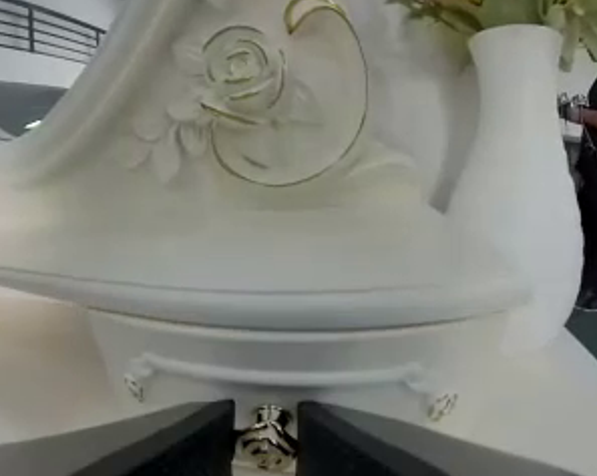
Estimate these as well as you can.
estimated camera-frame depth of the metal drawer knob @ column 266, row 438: 96 mm
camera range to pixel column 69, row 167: 228 mm
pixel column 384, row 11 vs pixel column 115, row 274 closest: pixel column 115, row 274
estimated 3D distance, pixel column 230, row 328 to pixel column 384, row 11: 221 mm
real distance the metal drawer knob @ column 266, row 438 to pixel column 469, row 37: 245 mm
